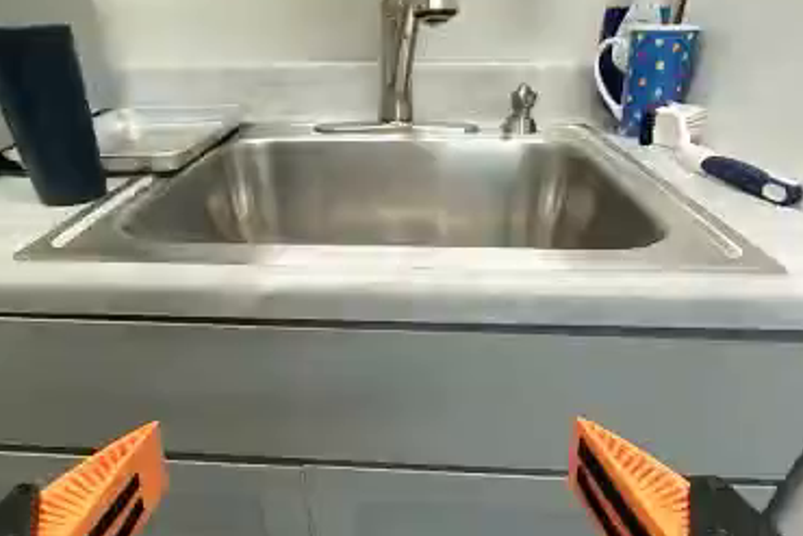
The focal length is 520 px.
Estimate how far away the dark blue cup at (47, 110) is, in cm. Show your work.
Real span ≈ 7.6 cm
Edge pixels: (10, 123), (86, 98)
Span in the image = √((86 - 10)² + (123 - 98)²) = 80 px
Depth = focal length · real span / span in the image = 520 · 7.6 / 80 = 49.4 cm
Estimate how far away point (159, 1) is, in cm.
85.5
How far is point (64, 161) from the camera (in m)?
0.54
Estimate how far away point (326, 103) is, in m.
0.90
